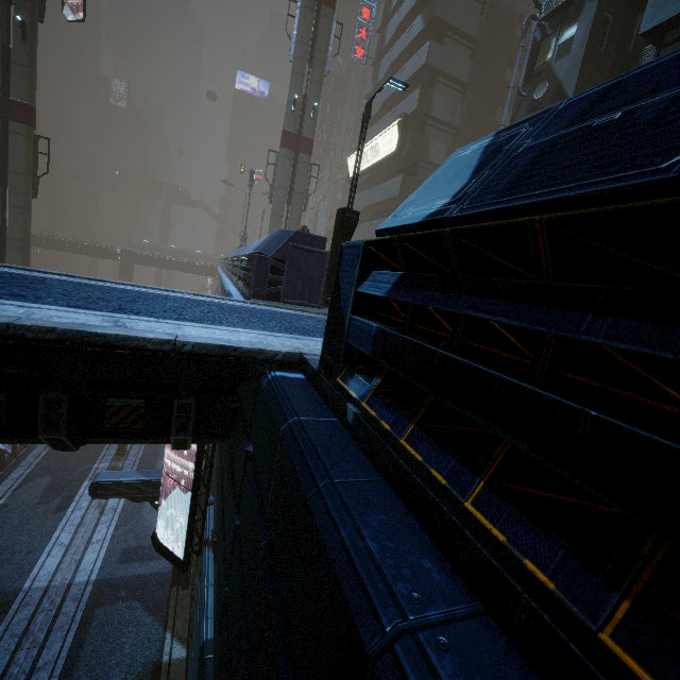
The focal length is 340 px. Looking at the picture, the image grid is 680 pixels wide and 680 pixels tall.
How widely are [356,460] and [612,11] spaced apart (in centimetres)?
1936

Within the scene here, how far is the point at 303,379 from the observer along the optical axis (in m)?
3.38

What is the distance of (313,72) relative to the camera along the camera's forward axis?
22.6m

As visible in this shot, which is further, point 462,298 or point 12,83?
point 12,83

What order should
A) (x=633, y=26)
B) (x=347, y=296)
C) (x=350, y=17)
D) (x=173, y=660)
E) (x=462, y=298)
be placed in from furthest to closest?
(x=350, y=17) → (x=633, y=26) → (x=173, y=660) → (x=347, y=296) → (x=462, y=298)

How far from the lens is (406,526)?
151 cm

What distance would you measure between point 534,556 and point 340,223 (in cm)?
1001

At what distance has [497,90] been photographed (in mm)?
26391

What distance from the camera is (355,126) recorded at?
163ft

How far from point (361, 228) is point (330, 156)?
28.3 meters

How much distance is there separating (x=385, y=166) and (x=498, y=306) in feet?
102

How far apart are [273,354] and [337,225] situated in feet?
25.2

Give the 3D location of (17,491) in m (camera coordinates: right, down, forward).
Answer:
(-16.02, 7.52, 16.89)

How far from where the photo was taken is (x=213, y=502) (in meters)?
10.2

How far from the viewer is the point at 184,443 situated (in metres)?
4.55

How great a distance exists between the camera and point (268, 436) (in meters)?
2.78

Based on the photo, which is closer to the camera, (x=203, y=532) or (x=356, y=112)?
(x=203, y=532)

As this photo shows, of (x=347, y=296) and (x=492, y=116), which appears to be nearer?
(x=347, y=296)

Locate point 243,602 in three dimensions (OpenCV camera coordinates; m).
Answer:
(-0.87, 2.37, 3.07)

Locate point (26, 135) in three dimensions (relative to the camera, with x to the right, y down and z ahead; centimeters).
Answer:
(-1707, -1112, 1848)

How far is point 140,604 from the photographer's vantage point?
12.7 m

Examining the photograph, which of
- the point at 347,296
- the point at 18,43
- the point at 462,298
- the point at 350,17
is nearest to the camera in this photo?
the point at 462,298

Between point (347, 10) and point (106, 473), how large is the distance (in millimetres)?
62846
